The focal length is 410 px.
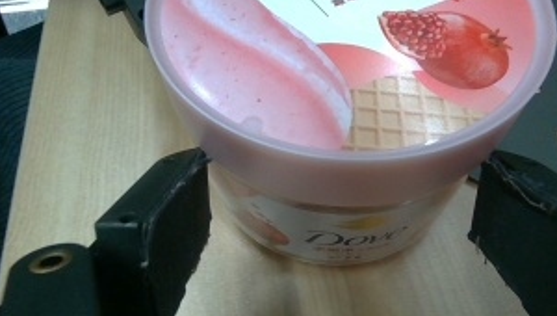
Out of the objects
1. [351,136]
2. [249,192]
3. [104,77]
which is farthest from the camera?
[104,77]

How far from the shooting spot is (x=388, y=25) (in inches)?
3.04

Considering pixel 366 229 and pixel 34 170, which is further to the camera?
pixel 34 170

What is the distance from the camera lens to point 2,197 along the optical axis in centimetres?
19.5

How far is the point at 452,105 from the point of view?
0.070 metres

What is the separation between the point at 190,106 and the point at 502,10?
0.064 m

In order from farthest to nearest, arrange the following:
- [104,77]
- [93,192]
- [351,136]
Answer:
1. [104,77]
2. [93,192]
3. [351,136]

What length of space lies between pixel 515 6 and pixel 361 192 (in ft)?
0.161

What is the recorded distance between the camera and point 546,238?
0.068 meters

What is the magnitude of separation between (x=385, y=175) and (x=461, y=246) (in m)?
0.090

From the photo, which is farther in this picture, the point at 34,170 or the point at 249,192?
the point at 34,170

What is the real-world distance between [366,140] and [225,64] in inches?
1.17

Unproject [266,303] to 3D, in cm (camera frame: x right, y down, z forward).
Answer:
(-0.4, 4.8, 13.3)

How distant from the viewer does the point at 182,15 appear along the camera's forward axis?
83mm

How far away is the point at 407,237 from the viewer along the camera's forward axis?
0.349 feet

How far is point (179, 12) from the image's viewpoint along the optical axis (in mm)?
83

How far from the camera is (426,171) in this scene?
0.070 metres

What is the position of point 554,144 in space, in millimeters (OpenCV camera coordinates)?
(115, -6, 161)

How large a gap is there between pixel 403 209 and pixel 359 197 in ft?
0.046

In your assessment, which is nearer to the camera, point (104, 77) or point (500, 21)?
point (500, 21)

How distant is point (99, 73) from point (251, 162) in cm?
14.6

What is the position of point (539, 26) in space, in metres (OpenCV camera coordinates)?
(0.051, -0.026, 0.075)

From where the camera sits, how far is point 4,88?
20.4cm
